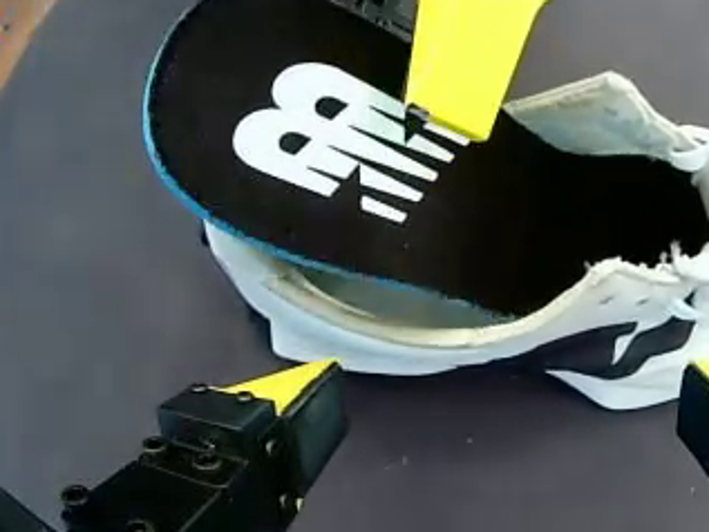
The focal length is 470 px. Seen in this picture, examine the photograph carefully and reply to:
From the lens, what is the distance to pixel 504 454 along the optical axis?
197mm

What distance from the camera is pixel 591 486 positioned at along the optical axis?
0.187 meters

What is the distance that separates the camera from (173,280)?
0.231 metres

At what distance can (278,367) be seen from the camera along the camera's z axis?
0.711 feet

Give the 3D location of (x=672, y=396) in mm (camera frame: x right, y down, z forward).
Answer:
(141, 68, 178)

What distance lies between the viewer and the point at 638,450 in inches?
7.40

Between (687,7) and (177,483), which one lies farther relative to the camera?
(687,7)

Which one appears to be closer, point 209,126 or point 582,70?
point 209,126

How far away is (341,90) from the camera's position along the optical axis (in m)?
0.096

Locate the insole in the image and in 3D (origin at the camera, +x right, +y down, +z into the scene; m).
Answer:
(374,173), at (0.004, -0.019, 0.098)

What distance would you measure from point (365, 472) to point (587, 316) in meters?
0.133

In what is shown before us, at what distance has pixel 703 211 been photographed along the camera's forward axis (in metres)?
0.120

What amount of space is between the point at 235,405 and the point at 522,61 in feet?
0.815

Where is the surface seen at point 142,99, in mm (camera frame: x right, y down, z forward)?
(-140, -93, 262)

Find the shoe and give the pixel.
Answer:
[707,296]

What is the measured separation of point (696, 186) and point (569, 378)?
0.330 feet

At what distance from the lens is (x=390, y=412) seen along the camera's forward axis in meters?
0.207

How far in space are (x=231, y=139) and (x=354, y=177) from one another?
26 millimetres

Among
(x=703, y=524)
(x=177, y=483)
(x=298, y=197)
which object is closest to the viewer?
(x=177, y=483)
